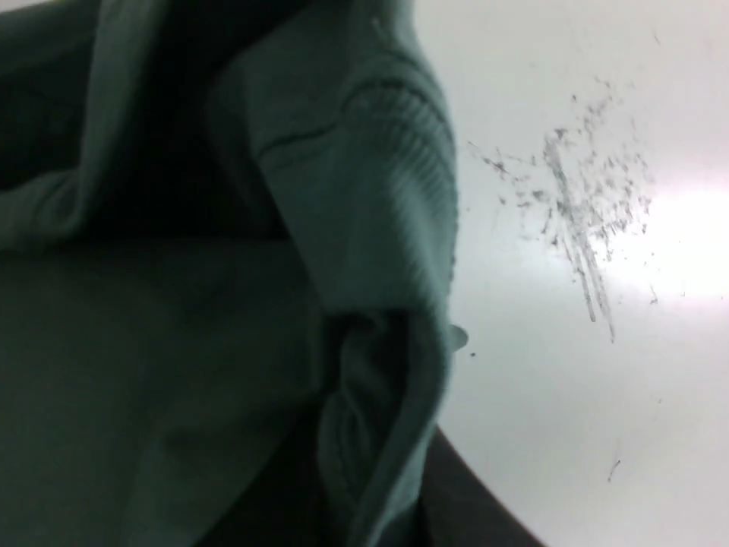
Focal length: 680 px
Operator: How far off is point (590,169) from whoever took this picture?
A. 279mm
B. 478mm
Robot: B
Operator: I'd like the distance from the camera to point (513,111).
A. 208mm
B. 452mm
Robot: B
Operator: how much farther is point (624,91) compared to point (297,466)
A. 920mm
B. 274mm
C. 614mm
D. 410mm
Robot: D
